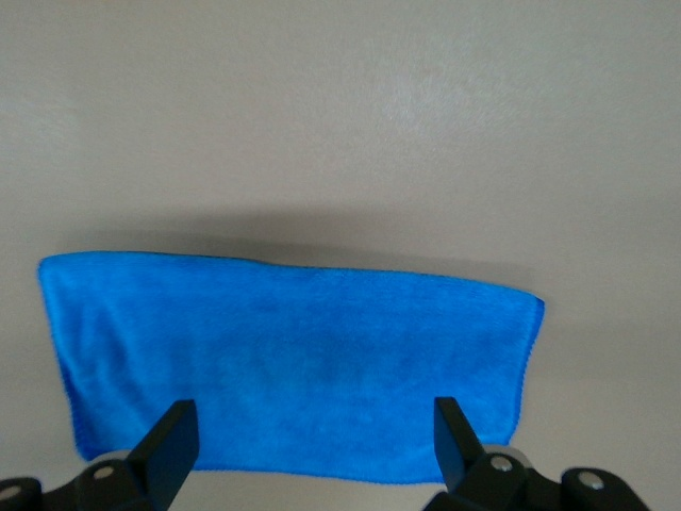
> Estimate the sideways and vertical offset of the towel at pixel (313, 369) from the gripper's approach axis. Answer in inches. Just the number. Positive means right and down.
[-0.3, 0.9]
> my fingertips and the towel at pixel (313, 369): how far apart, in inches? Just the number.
3.9
